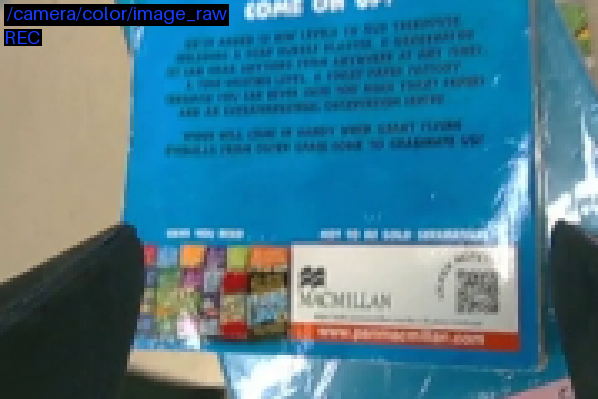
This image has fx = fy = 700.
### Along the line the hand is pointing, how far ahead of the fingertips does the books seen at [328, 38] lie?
~8.4cm

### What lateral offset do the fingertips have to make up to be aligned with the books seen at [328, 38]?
0.6cm left

